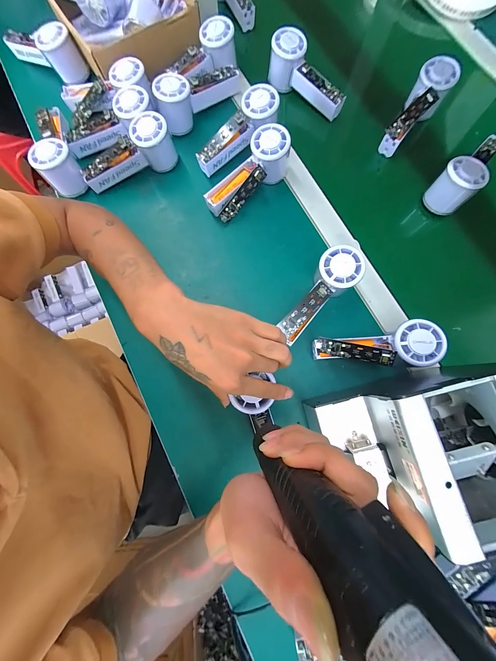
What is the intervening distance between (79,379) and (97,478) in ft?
0.433

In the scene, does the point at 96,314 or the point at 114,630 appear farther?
the point at 96,314

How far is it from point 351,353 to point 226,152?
1.184ft

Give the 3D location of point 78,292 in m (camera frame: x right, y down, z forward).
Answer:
(-0.629, -0.142, 0.931)

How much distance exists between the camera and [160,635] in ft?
0.738

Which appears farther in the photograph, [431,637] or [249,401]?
[249,401]

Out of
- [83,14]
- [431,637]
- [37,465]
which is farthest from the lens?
[83,14]

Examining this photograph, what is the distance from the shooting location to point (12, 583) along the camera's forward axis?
0.202m

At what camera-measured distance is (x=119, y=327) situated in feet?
1.186

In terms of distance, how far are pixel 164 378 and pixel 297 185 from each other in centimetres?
37.7

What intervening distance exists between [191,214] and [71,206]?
168mm

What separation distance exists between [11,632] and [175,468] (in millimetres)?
173

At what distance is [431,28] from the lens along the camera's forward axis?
53.3 centimetres

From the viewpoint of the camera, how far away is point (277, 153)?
35.9 centimetres

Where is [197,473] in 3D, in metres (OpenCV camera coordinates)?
(-0.066, 0.188, 0.329)

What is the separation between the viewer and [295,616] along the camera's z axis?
0.295ft

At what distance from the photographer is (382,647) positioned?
6.9cm

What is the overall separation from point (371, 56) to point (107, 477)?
1129 millimetres

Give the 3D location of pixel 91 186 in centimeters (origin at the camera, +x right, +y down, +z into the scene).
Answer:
(-24.7, -22.7, 39.6)

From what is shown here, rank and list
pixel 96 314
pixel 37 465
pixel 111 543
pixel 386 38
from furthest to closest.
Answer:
pixel 96 314, pixel 386 38, pixel 111 543, pixel 37 465

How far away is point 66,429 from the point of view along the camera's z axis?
0.302 metres

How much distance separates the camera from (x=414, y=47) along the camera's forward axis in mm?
574

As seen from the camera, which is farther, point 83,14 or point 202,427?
point 83,14
